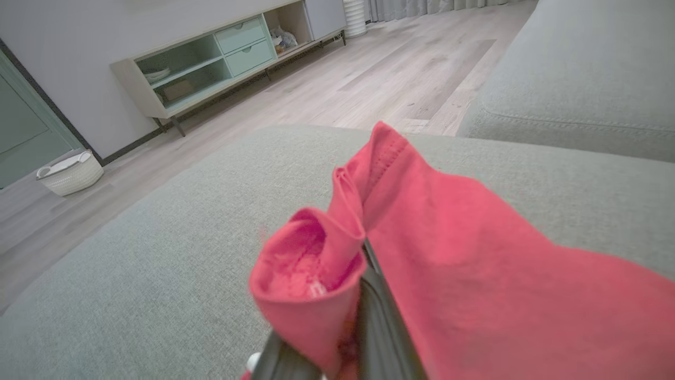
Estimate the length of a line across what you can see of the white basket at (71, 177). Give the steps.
Physical span ~ 20.7 cm
Endpoints: (64, 159), (76, 191)
Span in pixels = sqrt((76 - 64)**2 + (191 - 159)**2) = 34 px
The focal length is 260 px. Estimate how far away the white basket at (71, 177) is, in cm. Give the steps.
Distance = focal length * physical span / span in pixels = 260 * 20.7 / 34 = 158.3 cm
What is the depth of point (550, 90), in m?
0.353
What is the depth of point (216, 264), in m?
0.214
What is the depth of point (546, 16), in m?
0.632
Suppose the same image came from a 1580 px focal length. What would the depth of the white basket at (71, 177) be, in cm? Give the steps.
Distance = focal length * physical span / span in pixels = 1580 * 20.7 / 34 = 961.9 cm
